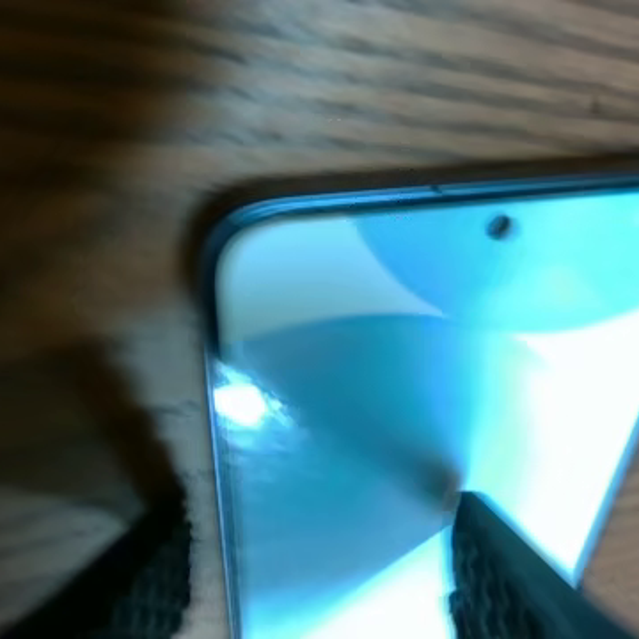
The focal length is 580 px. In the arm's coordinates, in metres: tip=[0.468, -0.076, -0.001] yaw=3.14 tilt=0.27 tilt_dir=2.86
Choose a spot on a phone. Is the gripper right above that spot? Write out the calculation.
Phone: pixel (448, 318)
Spot straight below the gripper: (295, 524)
Gap right in the picture ≈ 0.021 m
Gap up in the picture ≈ 0.037 m
Picture right, in the arm's axes = (cos(yaw), sin(yaw)) = (cos(3.14), sin(3.14)) = (-1.000, 0.002)
Picture up, in the arm's axes = (-sin(yaw), cos(yaw)) = (-0.002, -1.000)
Move = gap right × picture right + gap up × picture up = 0.021 × (-1.000, 0.002) + 0.037 × (-0.002, -1.000) = (-0.021, -0.037) m
Target = tip + move = (0.468, -0.076) + (-0.021, -0.037) = (0.447, -0.113) m
Length of the move = √((-0.021)² + (-0.037)²) = 0.043 m
Lined up (within 0.02 m)? 0.043 ≥ 0.02, so no
